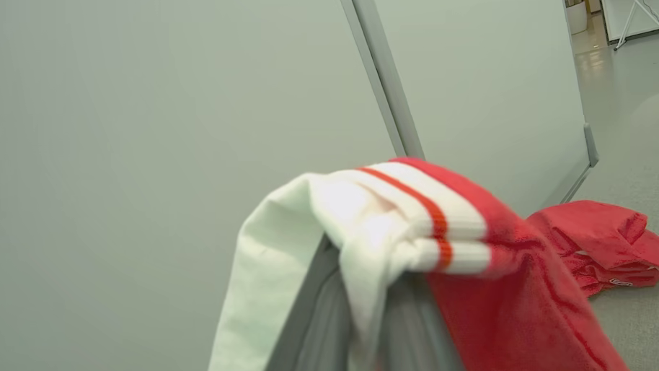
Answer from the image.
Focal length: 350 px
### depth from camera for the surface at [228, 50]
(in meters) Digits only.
0.506

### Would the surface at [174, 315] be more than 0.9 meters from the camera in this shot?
no

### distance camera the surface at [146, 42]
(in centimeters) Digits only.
44.3

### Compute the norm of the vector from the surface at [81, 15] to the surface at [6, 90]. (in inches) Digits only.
4.5

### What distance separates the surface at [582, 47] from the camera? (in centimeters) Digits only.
353.8

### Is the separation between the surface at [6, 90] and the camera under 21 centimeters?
no

